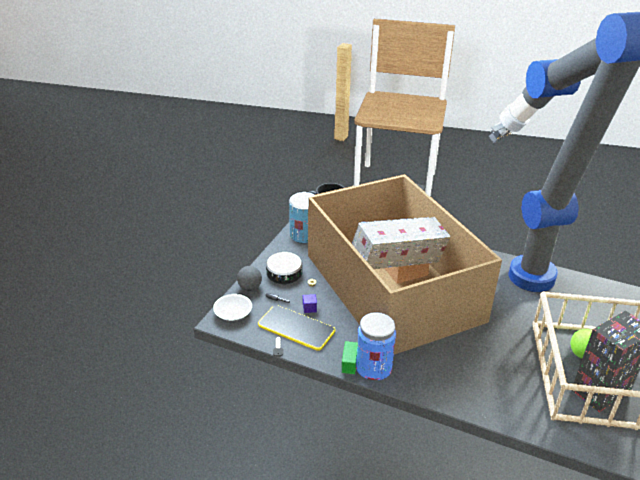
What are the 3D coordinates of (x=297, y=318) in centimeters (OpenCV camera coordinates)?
(-4.8, 16.9, 139.7)

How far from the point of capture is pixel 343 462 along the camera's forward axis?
2.146 meters

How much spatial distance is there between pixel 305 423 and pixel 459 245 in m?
1.113

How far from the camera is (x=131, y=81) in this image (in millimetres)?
4617

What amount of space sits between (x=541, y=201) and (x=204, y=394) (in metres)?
1.487

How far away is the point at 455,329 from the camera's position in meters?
1.369

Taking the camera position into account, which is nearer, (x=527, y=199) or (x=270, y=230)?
(x=527, y=199)

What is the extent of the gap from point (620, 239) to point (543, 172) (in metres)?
0.702

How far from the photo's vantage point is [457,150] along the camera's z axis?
399.3 cm

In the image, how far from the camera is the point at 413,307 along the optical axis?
1.270 m

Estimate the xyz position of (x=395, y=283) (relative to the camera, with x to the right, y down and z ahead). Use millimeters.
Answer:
(176, 101, 1509)

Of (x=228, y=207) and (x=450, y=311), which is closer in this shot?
(x=450, y=311)

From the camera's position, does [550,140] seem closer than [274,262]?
No

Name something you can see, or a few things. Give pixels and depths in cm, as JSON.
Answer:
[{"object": "phone", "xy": [297, 327], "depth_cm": 137.4}]

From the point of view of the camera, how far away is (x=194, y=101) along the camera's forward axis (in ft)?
14.914

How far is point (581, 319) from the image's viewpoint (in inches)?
55.91

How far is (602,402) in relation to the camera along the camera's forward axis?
1.193 metres

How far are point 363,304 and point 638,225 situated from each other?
252.7cm
